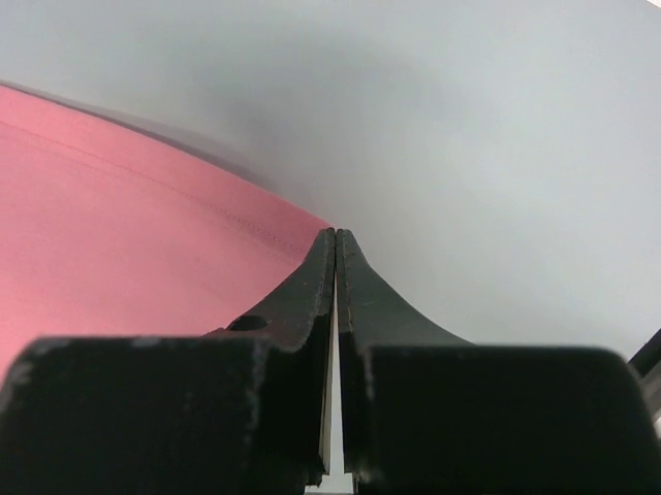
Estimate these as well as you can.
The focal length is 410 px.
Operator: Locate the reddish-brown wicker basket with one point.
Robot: This photo doesn't show any reddish-brown wicker basket.
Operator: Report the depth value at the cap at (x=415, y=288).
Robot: I can't find the cap in this picture.
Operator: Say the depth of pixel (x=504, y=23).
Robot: Around 6.4 in.
